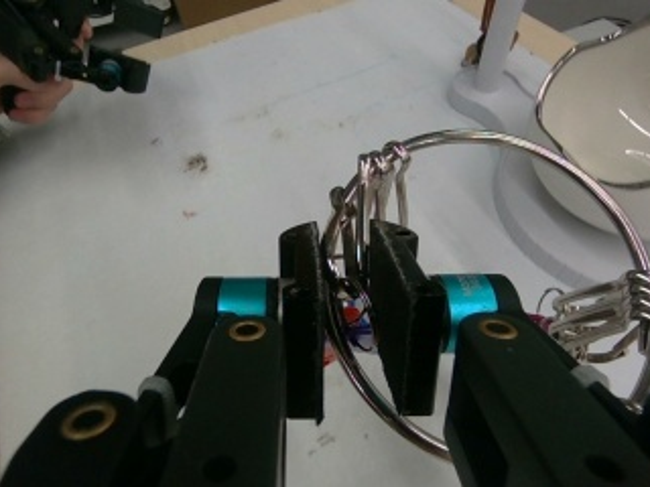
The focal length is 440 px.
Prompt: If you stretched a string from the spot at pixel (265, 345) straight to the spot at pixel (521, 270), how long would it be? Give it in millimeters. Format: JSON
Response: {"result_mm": 262}

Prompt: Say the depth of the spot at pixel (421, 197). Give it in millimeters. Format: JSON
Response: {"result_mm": 330}

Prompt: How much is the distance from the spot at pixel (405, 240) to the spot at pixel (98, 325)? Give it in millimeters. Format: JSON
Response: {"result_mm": 245}

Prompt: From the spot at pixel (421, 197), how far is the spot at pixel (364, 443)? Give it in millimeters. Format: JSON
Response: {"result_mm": 177}

